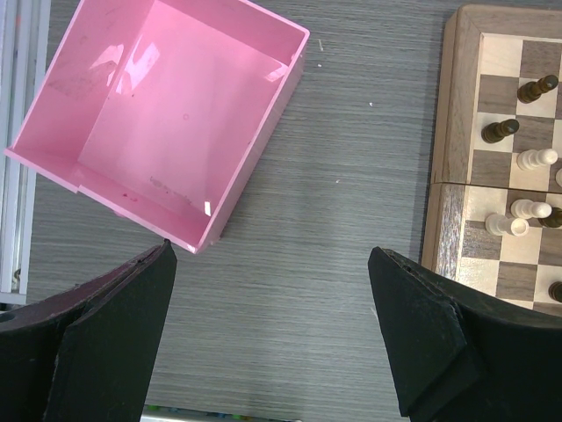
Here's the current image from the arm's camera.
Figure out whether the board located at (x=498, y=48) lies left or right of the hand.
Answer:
Right.
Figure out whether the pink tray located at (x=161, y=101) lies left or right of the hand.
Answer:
Left.
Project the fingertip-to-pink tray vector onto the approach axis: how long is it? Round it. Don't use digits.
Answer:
Seven inches.
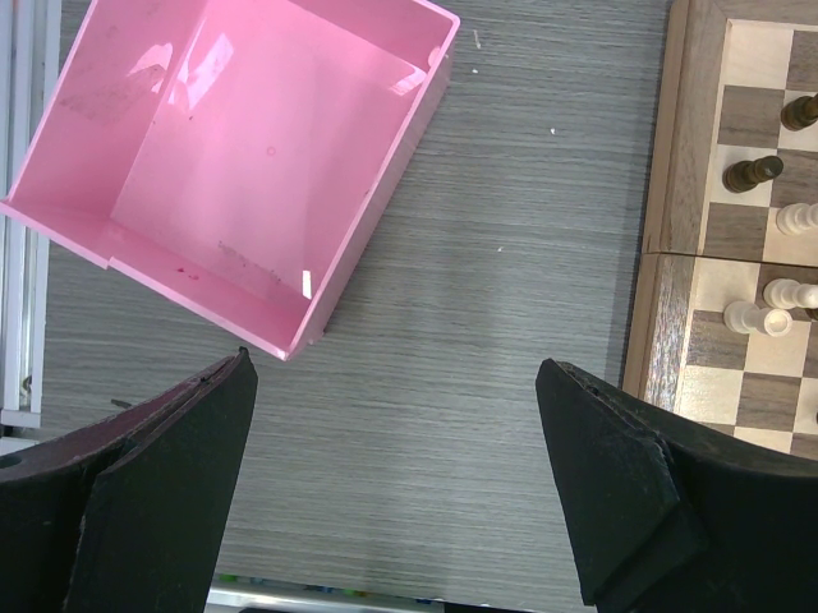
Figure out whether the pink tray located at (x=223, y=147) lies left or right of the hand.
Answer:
Left.
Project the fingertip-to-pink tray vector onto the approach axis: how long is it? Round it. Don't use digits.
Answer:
Seven inches.
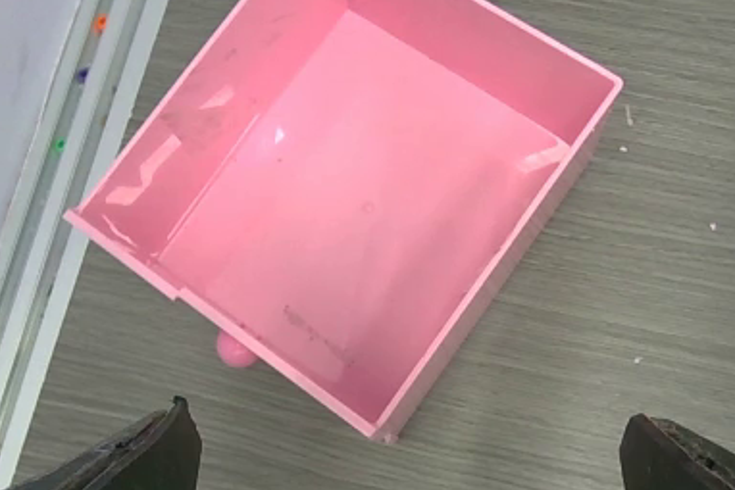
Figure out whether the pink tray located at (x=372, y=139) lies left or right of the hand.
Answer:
Left.
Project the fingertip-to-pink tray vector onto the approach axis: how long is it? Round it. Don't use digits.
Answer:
Nine inches.
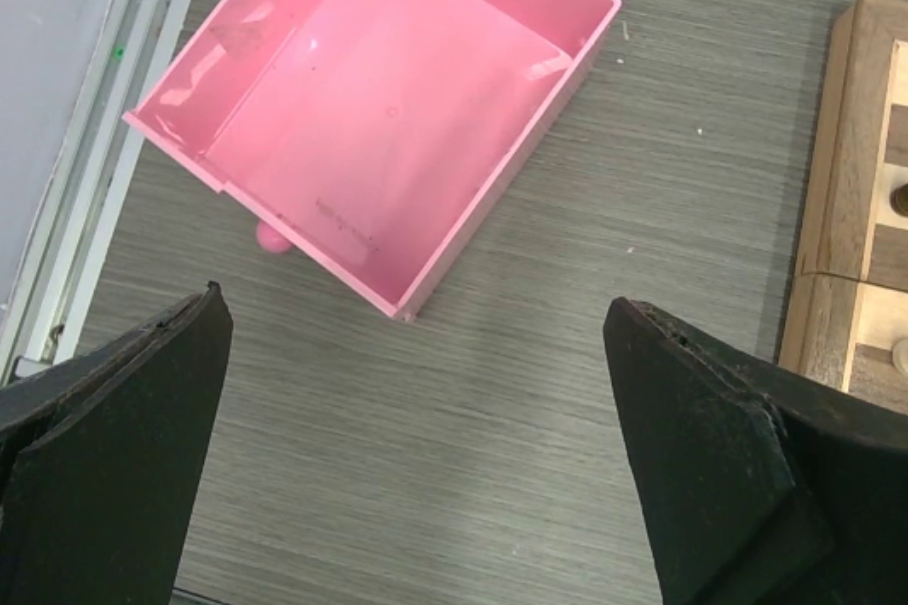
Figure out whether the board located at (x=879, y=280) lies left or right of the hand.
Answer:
Right.
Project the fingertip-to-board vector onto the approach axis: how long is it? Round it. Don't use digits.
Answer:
Four inches.
